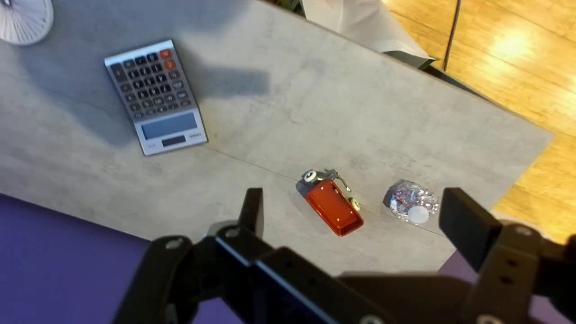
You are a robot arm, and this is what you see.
Q1. How far does the spot at pixel (537, 46) lie from the point of view of this shot (inches)? Digits only.
A1. 45.1

Q2. Compute the norm of the vector from the spot at pixel (386, 280) to the handle seen at (335, 174). Use inches. Digits only.
A2. 16.2

Q3. For this image, determine the depth of the handle seen at (335, 174). Use inches. Digits only.
A3. 19.8

Q4. Camera-wise, the spot at pixel (141, 304) or the spot at pixel (497, 238), which is closer?
A4. spot at pixel (141, 304)

